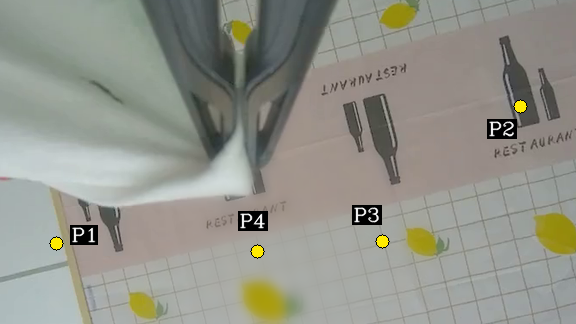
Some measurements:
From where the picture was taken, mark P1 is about 1000 mm away.
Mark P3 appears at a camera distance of 870 mm.
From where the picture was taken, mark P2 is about 870 mm away.
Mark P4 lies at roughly 873 mm from the camera.
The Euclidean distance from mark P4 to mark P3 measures 259 mm.
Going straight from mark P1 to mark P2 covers 1096 mm.
